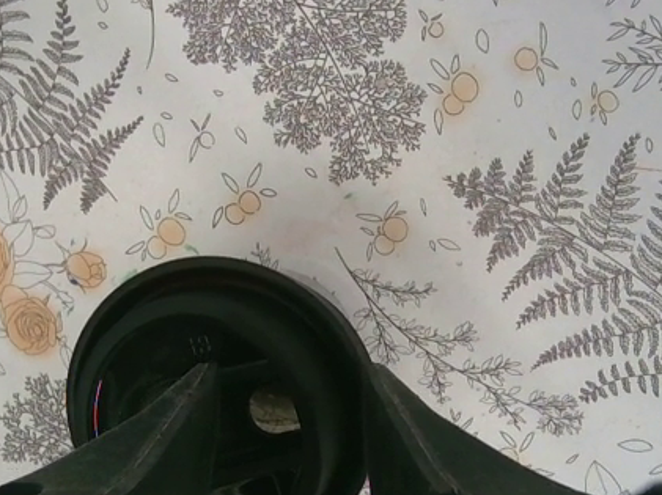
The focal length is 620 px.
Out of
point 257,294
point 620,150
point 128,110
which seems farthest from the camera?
point 128,110

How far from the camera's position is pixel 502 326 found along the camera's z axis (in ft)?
0.818

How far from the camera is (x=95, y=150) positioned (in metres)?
0.265

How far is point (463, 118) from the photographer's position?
24.6 cm

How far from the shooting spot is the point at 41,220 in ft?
0.888

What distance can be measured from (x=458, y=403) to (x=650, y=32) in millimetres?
156

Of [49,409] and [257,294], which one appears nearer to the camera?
[257,294]

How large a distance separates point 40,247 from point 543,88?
22.1 cm

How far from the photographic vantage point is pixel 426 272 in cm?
25.2

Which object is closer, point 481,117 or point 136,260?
point 481,117

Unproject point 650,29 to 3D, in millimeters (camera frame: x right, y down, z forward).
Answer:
(116, -79, 237)

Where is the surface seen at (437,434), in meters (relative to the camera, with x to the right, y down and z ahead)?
(0.017, 0.029, 0.096)

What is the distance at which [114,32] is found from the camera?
10.28 inches

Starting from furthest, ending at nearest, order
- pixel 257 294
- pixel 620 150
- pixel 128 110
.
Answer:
1. pixel 128 110
2. pixel 620 150
3. pixel 257 294

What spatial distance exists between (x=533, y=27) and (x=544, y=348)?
0.402 ft

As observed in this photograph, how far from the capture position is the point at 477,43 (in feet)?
0.801

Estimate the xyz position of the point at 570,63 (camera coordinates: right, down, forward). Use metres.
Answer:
(0.089, -0.068, 0.241)

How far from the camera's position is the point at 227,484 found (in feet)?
0.498

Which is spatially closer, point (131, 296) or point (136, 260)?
point (131, 296)

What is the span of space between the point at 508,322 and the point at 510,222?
0.131 ft

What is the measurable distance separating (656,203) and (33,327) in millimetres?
267

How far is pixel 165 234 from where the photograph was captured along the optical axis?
0.865 feet

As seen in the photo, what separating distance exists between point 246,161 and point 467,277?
0.334 feet
